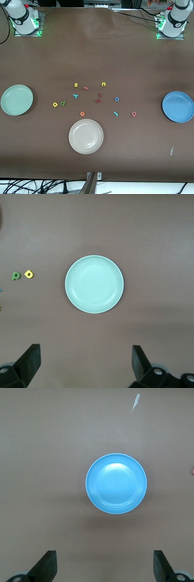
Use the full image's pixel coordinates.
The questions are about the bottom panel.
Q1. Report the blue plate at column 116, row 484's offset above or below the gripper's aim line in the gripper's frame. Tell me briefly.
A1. Estimate: 52 mm up.

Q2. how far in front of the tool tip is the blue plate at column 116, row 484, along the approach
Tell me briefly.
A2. Looks like 393 mm.

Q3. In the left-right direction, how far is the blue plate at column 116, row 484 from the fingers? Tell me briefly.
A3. 11 mm right, approximately.

